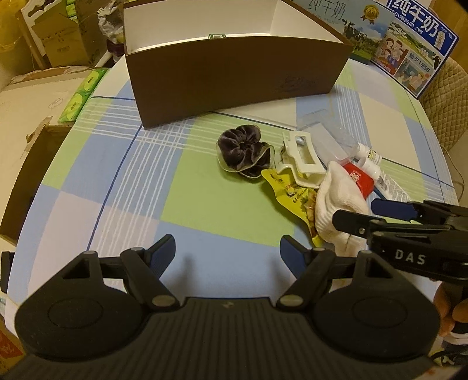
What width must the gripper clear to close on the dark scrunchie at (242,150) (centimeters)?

Close to 5.4 centimeters.

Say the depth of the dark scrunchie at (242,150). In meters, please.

0.246 meters.

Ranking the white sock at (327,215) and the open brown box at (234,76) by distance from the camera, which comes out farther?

The open brown box is farther.

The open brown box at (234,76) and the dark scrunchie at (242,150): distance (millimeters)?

Estimated: 103 millimeters.

